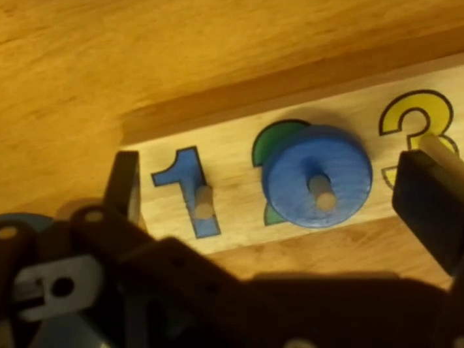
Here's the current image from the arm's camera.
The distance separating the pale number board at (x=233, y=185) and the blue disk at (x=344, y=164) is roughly 0.041 meters.
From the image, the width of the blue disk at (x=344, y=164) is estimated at 0.038 meters.
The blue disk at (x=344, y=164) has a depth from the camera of 0.164 meters.
